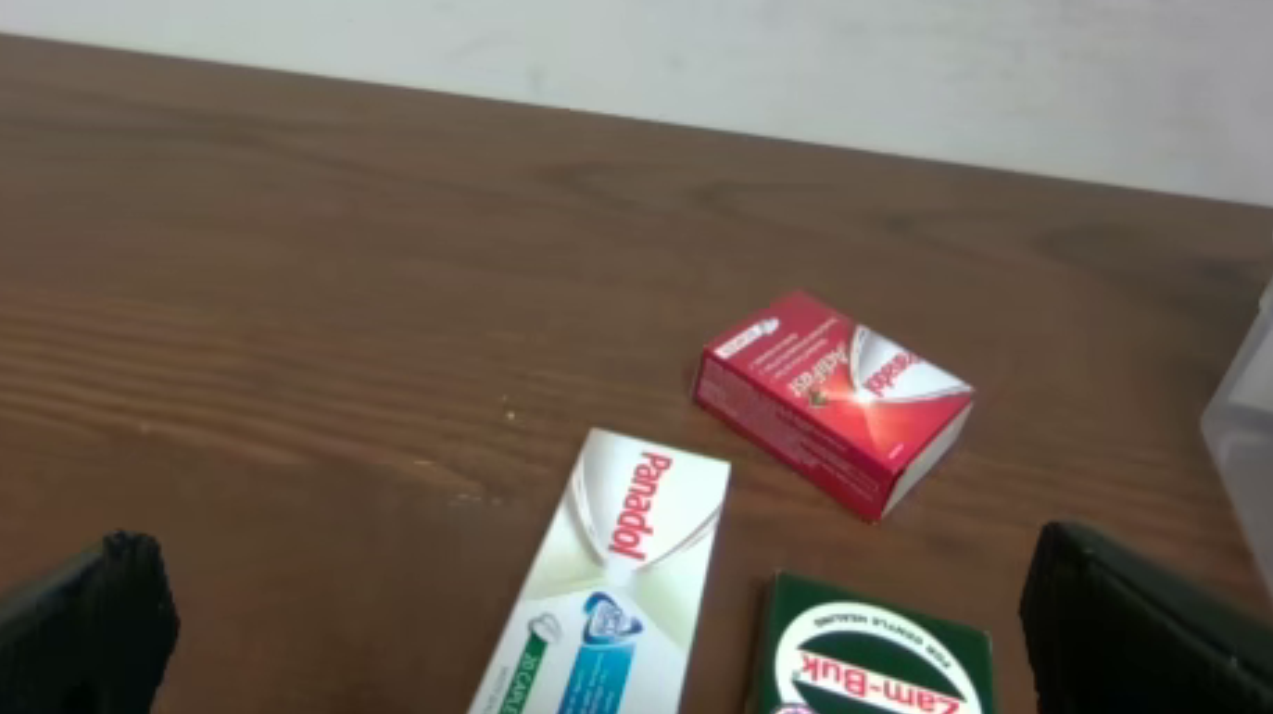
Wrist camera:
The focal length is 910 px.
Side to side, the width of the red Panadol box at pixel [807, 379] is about 3.5 inches.
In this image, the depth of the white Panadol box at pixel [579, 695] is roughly 9.1 inches.
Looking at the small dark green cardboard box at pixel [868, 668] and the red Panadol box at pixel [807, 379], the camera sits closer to the small dark green cardboard box.
